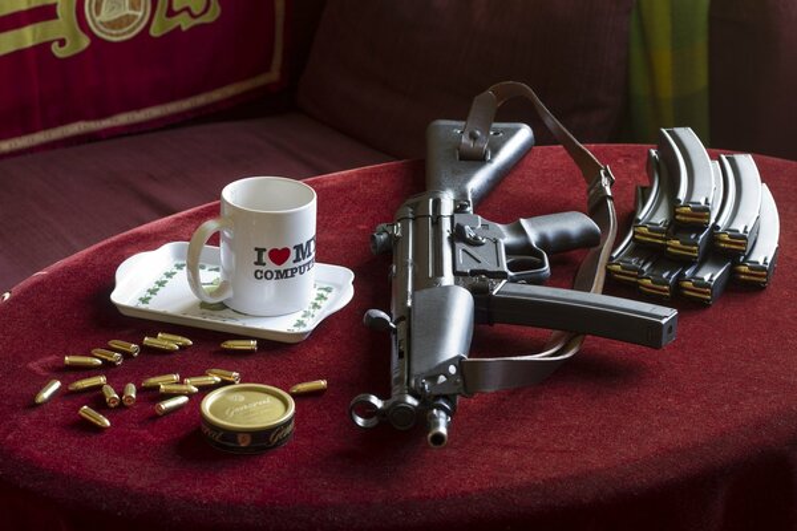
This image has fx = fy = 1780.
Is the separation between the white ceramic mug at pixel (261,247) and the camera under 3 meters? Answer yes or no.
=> yes
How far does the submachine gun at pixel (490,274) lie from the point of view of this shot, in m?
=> 1.43 meters
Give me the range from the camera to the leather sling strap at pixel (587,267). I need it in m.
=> 1.51 meters
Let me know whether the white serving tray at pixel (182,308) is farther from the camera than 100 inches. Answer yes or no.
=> no
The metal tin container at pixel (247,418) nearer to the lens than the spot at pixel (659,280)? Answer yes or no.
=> yes
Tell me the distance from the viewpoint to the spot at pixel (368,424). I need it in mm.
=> 1270 millimeters
